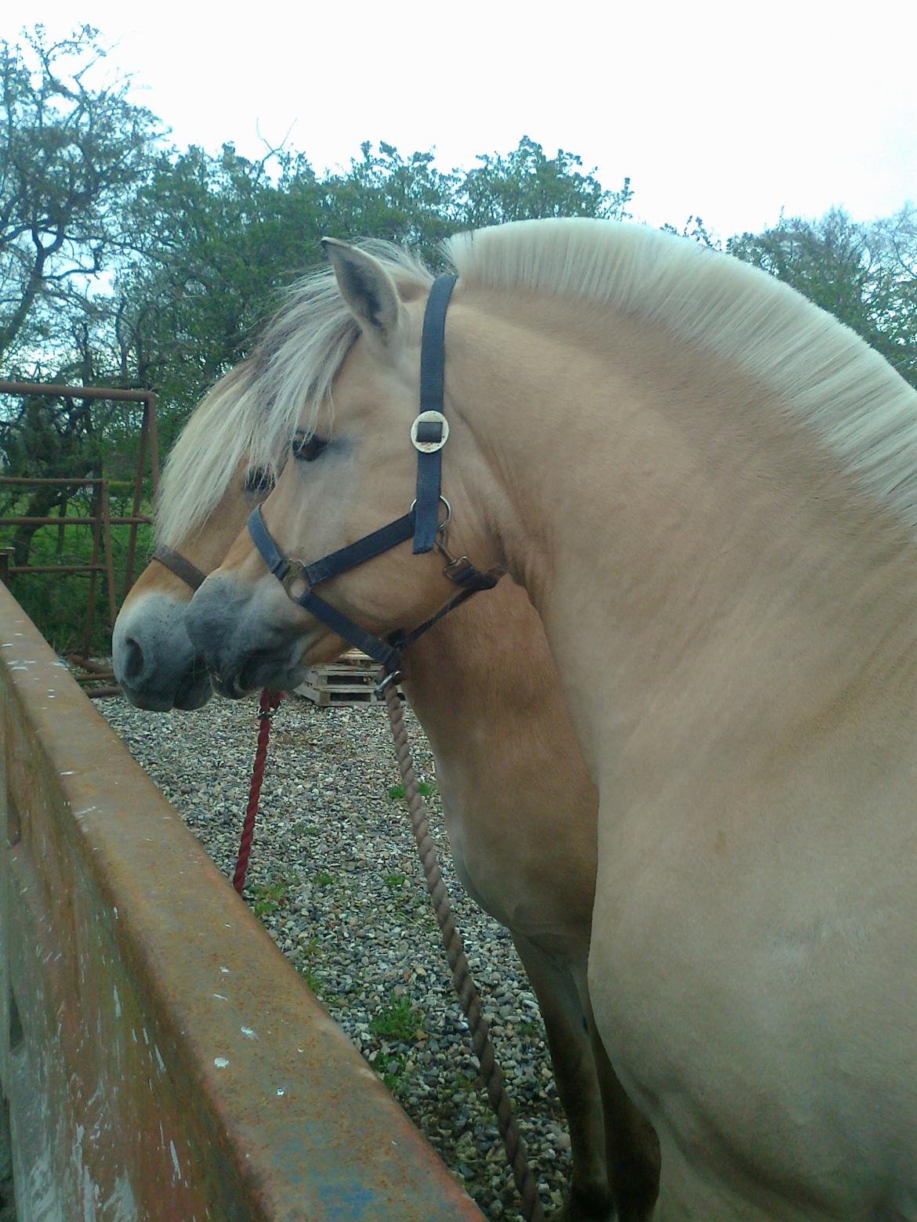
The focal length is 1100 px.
- What would you say the width of the red rope at column 255, row 786 is?
- 0.02m
- Which would the camera see as farther away: the halter crown strap at column 430, row 406 or the red rope at column 255, row 786?
1: the red rope 2: the halter crown strap
- 1
